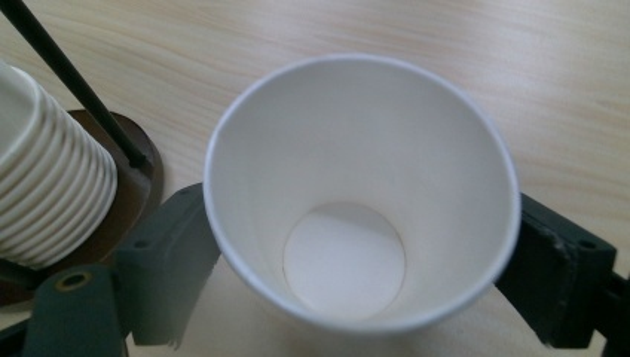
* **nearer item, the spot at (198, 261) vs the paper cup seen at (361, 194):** spot at (198, 261)
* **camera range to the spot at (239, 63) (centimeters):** 21.4
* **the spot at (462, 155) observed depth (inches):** 3.4
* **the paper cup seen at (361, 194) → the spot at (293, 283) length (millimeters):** 46
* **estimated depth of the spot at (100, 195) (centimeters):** 14.3
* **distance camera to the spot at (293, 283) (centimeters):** 12.6
